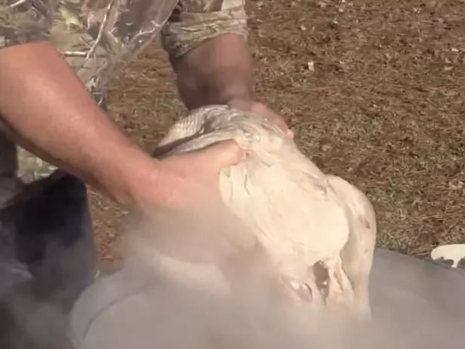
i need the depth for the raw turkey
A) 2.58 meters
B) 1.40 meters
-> B) 1.40 meters
